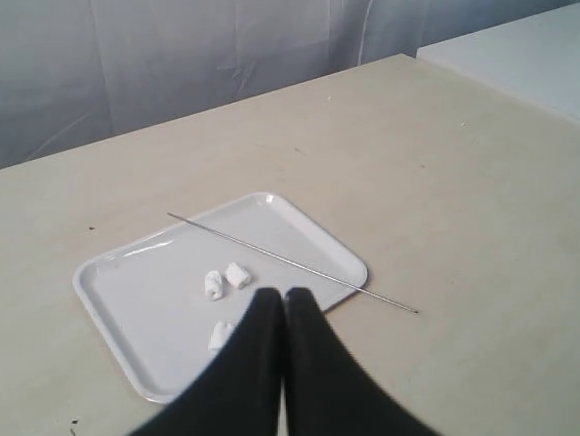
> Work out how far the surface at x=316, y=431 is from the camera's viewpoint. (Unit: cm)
About 6.6 cm.
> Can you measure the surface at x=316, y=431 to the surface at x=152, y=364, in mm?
I'd say 413 mm.
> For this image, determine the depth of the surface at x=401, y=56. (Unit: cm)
Close to 104.8 cm.
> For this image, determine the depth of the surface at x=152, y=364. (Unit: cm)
Depth: 44.7 cm.
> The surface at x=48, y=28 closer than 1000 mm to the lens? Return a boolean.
true
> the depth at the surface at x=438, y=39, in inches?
Its depth is about 50.2 in.
